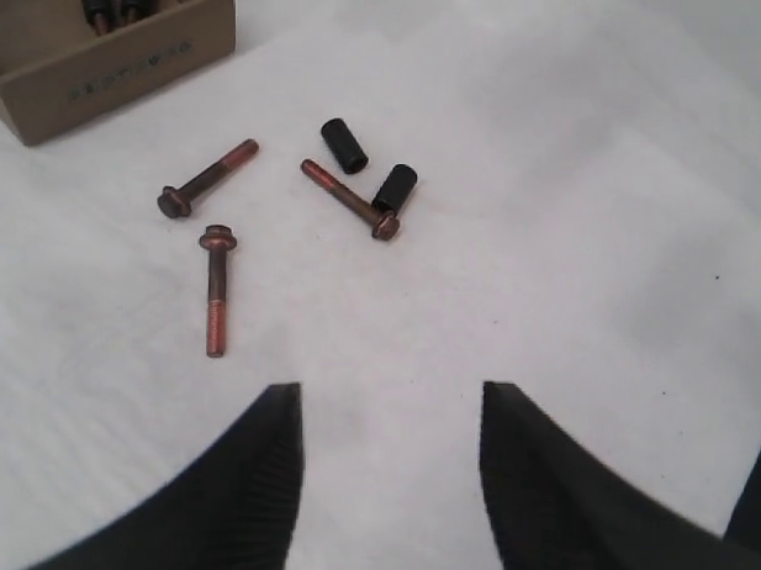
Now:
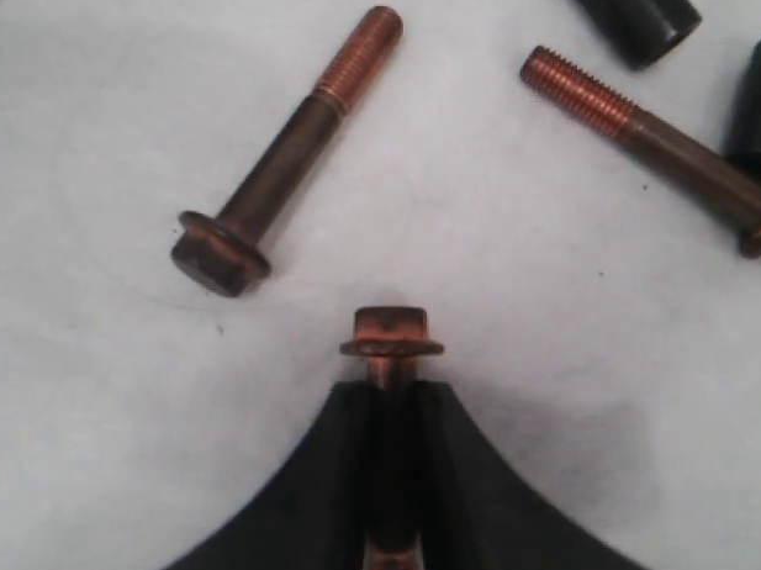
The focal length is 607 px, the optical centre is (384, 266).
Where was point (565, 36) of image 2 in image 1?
[323, 160]
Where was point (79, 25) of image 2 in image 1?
[142, 132]
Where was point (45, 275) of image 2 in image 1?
[112, 205]
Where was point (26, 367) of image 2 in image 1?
[99, 231]
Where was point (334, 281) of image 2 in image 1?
[215, 223]
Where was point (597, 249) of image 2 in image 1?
[318, 228]
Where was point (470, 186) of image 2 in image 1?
[274, 201]
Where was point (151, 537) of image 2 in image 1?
[130, 289]
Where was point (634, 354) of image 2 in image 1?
[324, 264]
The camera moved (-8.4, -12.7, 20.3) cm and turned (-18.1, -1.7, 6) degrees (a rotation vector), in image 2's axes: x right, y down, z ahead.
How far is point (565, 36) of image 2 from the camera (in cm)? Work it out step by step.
In image 1: (323, 160)
Lens distortion: small
Without the rotation = (323, 160) rotated by (18.1, 1.7, -6) degrees = (313, -49)
Disparity in x = 313 − 565 = -252 px
Pixels from centre = 313 − 384 = -71 px
Depth = (focal length × move right − pixels from centre × move ahead) ÷ disparity = (607 × (-8.4) − (-71) × 20.3) ÷ (-252) = (-5098.8 − (-1441.3)) ÷ (-252) = -3657.5 ÷ (-252) = 14.5 cm
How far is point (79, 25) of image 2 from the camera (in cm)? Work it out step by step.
In image 1: (142, 132)
Lens distortion: small
Without the rotation = (142, 132) rotated by (18.1, 1.7, -6) degrees = (109, -58)
Disparity in y = -58 − 25 = -83 px
Pixels from centre = -58 − 266 = -324 px
Depth = (focal length × move down − pixels from centre × move ahead) ÷ disparity = (607 × (-12.7) − (-324) × 20.3) ÷ (-83) = (-7708.9 − (-6577.2)) ÷ (-83) = -1131.7 ÷ (-83) = 13.6 cm
